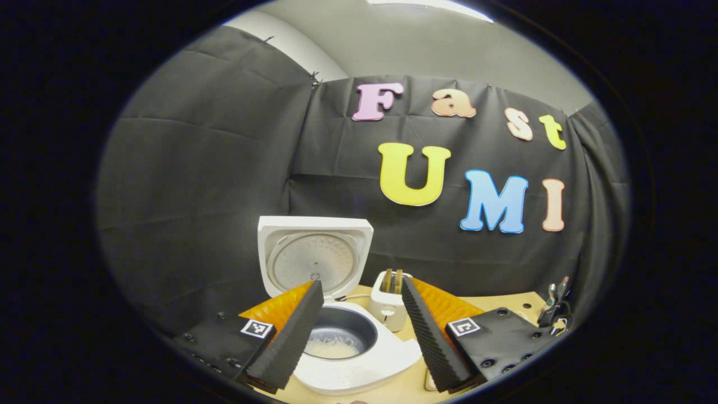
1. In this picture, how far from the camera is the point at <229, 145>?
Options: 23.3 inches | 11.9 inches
23.3 inches
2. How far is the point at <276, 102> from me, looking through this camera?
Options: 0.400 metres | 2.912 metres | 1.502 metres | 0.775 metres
0.775 metres
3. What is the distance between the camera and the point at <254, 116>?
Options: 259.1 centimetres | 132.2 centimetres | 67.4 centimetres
67.4 centimetres
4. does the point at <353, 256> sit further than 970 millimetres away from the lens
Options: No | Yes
No
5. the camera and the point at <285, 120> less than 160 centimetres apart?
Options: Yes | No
Yes
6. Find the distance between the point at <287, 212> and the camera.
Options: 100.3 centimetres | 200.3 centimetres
100.3 centimetres
